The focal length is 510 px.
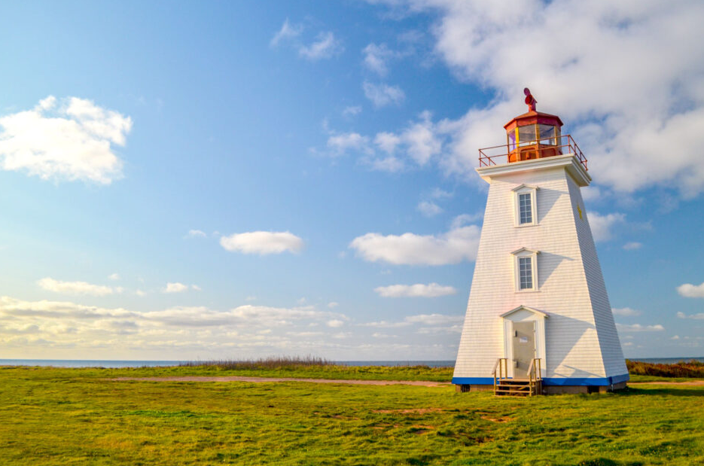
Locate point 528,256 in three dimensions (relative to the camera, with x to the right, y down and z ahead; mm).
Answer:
(8005, 1059, 22887)

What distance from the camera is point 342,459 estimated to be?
10054 mm

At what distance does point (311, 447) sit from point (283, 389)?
47.6 feet

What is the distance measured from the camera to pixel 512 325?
73.1ft

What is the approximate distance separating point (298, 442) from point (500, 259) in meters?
14.9

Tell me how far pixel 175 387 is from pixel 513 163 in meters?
20.4

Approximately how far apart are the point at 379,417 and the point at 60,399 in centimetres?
1326

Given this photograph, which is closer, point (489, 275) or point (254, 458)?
point (254, 458)

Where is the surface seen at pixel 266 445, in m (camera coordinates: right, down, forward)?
(-1.89, 4.72, 11.36)

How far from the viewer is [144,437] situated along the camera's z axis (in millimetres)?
12080

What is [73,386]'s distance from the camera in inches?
1023

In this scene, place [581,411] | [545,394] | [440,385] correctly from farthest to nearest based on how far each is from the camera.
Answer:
1. [440,385]
2. [545,394]
3. [581,411]

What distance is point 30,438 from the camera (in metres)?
11.6

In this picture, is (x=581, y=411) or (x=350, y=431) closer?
(x=350, y=431)

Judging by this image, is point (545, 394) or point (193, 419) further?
point (545, 394)

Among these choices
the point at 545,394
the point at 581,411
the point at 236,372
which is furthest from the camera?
the point at 236,372

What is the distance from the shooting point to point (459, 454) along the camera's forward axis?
1046cm

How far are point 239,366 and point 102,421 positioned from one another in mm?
29688

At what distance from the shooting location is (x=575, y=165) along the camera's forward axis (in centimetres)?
2326

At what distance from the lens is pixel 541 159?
23.5 m

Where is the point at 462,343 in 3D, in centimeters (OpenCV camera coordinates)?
(504, 503, 2308)

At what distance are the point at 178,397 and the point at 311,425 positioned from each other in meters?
9.76

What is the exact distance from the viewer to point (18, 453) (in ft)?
33.3
